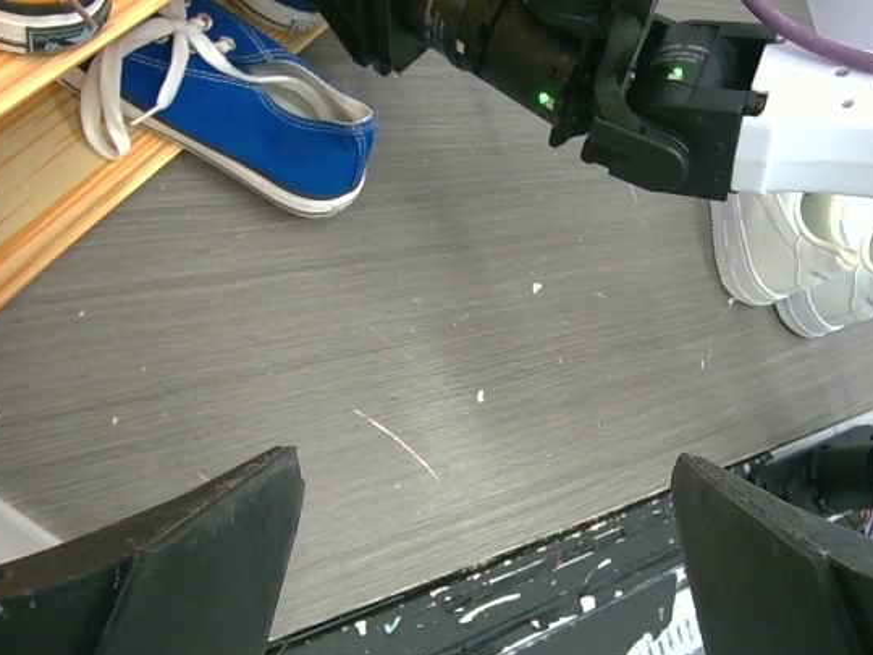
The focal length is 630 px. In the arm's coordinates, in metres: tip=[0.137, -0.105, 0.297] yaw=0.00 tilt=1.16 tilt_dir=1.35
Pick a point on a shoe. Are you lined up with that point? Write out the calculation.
Shoe: at (59, 33)
Where the gripper would land if lowered straight down: (282, 506)
Offset right in the picture ~ -0.121 m
Offset up in the picture ~ 0.159 m
Picture right, in the arm's axes = (cos(yaw), sin(yaw)) = (cos(0.00), sin(0.00)) = (1.000, 0.000)
Picture up, in the arm's axes = (-sin(yaw), cos(yaw)) = (0.000, 1.000)
Move = offset right * picture right + offset up * picture up = -0.121 * (1.000, 0.000) + 0.159 * (0.000, 1.000) = (-0.121, 0.159) m
Goal = tip + move = (0.137, -0.105) + (-0.121, 0.159) = (0.016, 0.054) m
Length of the move = sqrt((-0.121)**2 + 0.159**2) = 0.200 m
Lined up (within 0.02 m)? 0.200 >= 0.02, so no
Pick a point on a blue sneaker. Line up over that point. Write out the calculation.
Blue sneaker: at (194, 73)
Where the gripper would land if lowered straight down: (282, 506)
Offset right in the picture ~ -0.081 m
Offset up in the picture ~ 0.241 m
Picture right, in the arm's axes = (cos(yaw), sin(yaw)) = (cos(0.00), sin(0.00)) = (1.000, 0.000)
Picture up, in the arm's axes = (-sin(yaw), cos(yaw)) = (0.000, 1.000)
Move = offset right * picture right + offset up * picture up = -0.081 * (1.000, 0.000) + 0.241 * (0.000, 1.000) = (-0.081, 0.241) m
Goal = tip + move = (0.137, -0.105) + (-0.081, 0.241) = (0.056, 0.136) m
Length of the move = sqrt((-0.081)**2 + 0.241**2) = 0.254 m
Lined up already (within 0.02 m)? 0.254 >= 0.02, so no
